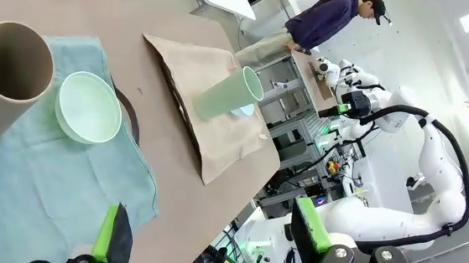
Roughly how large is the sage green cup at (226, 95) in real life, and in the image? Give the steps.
True span ≈ 17.5 cm
Opposite edges: (195, 111), (258, 80)
Span in pixels = √((258 - 195)² + (111 - 80)²) = 70 px
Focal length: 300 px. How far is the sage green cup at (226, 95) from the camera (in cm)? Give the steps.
Depth = focal length · true span / span in pixels = 300 · 17.5 / 70 = 75.0 cm
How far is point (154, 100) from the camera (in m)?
0.641
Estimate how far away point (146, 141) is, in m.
0.576
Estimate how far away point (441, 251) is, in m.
2.883
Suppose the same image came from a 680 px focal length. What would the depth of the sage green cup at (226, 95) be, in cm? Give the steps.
Depth = focal length · true span / span in pixels = 680 · 17.5 / 70 = 170.0 cm
